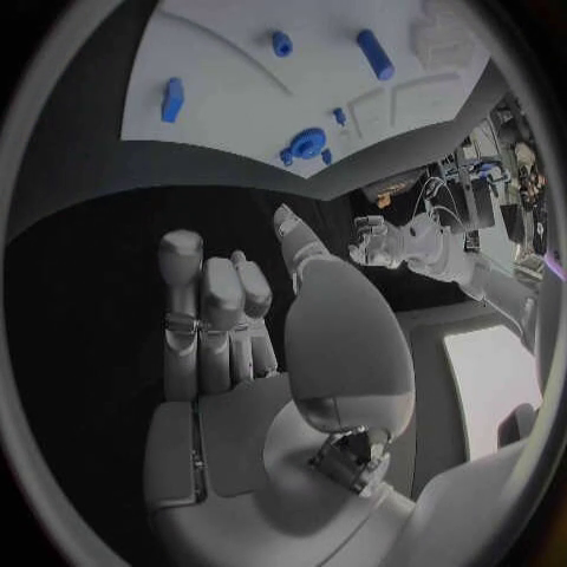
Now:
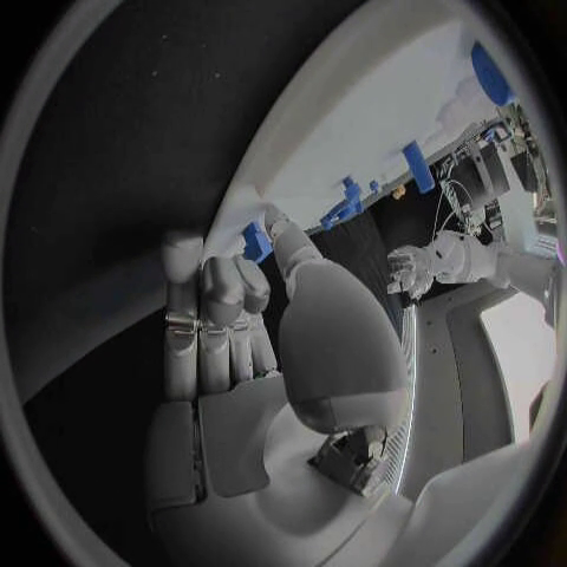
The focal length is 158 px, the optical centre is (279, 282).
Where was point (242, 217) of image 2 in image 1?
[166, 67]
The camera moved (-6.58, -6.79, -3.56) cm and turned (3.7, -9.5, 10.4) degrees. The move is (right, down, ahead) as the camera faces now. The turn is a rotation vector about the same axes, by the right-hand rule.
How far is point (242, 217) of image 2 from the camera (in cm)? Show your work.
Match in image 1: (166, 67)
Lens distortion: too large to triangulate
Depth ≈ 11.3 cm
